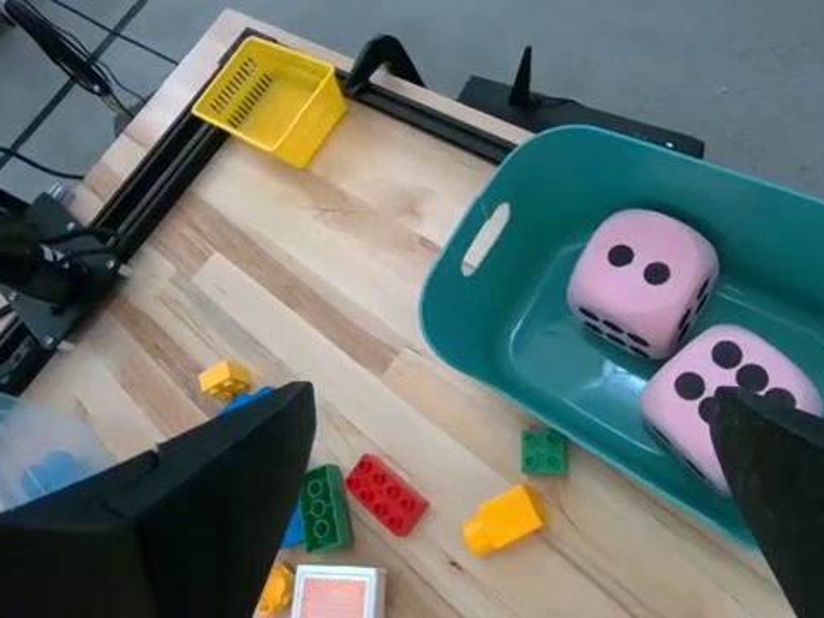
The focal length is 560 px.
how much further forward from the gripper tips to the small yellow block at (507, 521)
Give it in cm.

approx. 21.8cm

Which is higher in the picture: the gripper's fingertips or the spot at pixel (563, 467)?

the gripper's fingertips

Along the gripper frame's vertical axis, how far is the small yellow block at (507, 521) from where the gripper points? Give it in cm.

down: 21.9cm

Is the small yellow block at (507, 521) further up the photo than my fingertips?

no

